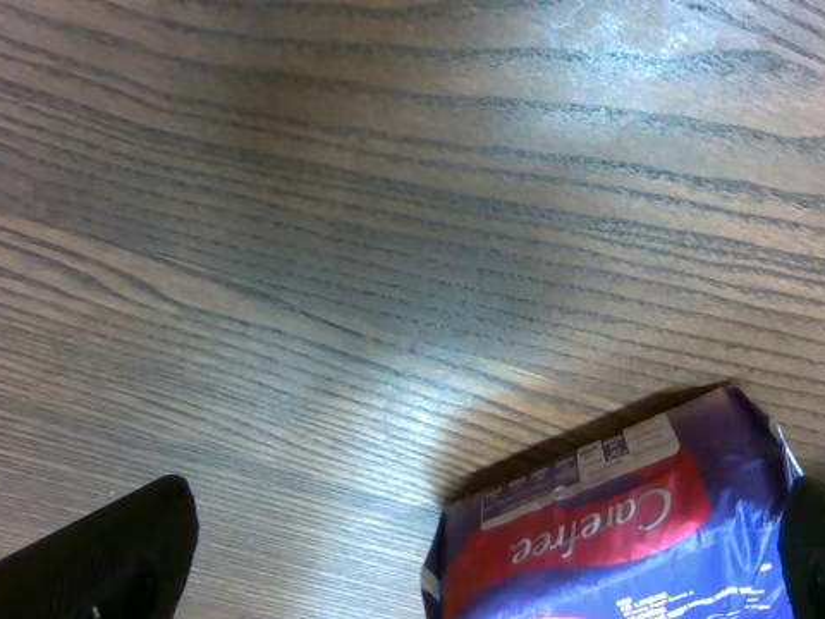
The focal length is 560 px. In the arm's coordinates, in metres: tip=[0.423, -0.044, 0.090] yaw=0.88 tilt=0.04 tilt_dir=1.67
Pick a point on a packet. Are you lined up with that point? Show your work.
Packet: at (631, 533)
Where the gripper would land: (467, 292)
Gap right in the picture ≈ 0.048 m
Gap up in the picture ≈ -0.059 m
Picture right, in the arm's axes = (cos(yaw), sin(yaw)) = (cos(0.88), sin(0.88)) = (0.637, 0.771)
Picture up, in the arm's axes = (-sin(yaw), cos(yaw)) = (-0.771, 0.637)
Move = gap right × picture right + gap up × picture up = 0.048 × (0.637, 0.771) + (-0.059) × (-0.771, 0.637) = (0.076, -0.001) m
Goal = tip + move = (0.423, -0.044) + (0.076, -0.001) = (0.499, -0.045) m
Length of the move = √(0.076² + (-0.001)²) = 0.076 m
Lined up (within 0.02 m)? 0.076 ≥ 0.02, so no
